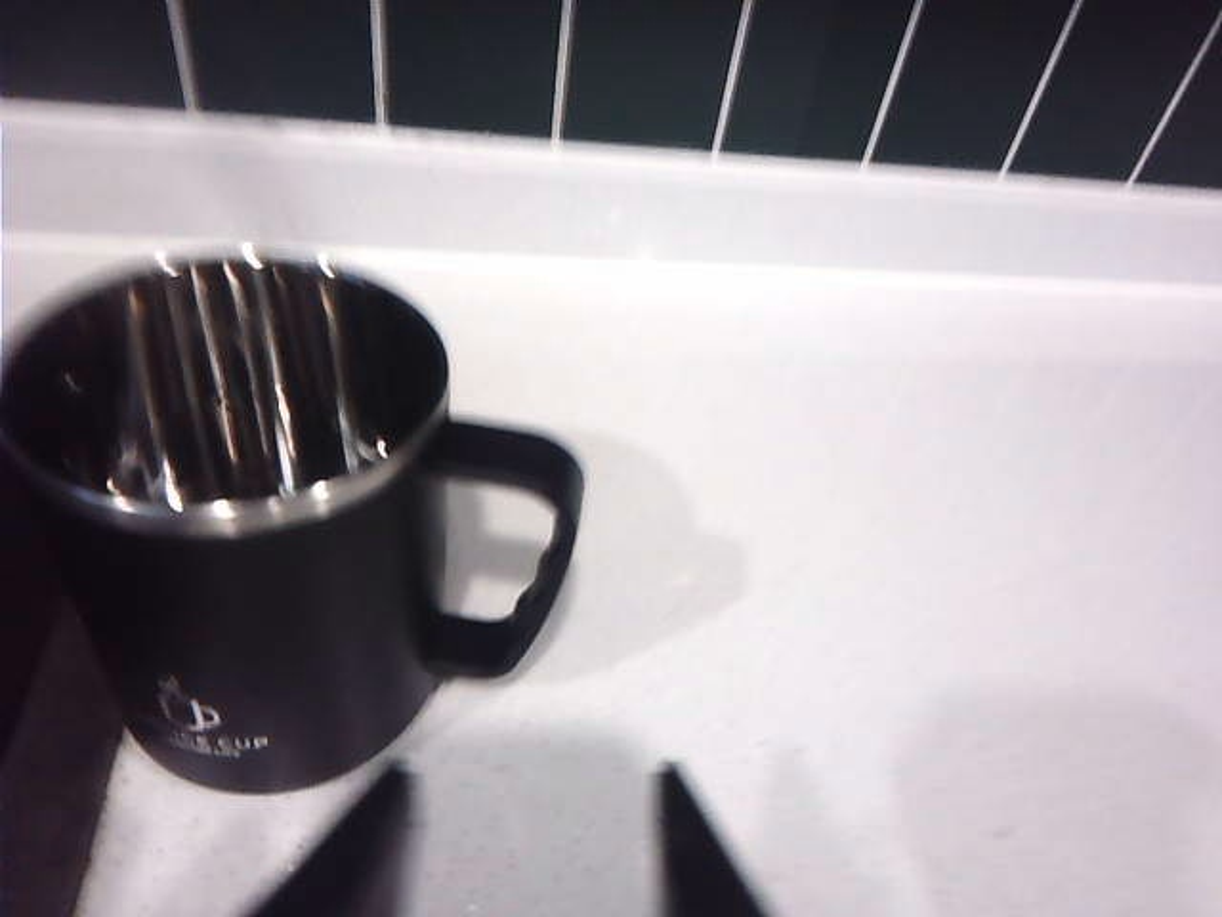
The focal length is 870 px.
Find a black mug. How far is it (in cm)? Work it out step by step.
Position in the image: (231, 428)
Edges: (204, 260), (408, 721)
Span in the image = sqrt((408 - 204)**2 + (721 - 260)**2) = 504 px
True span ~ 12.5 cm
Distance from the camera = focal length * true span / span in the image = 870 * 12.5 / 504 = 21.6 cm
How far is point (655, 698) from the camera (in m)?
0.255
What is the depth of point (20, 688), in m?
0.225
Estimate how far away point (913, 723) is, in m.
0.262
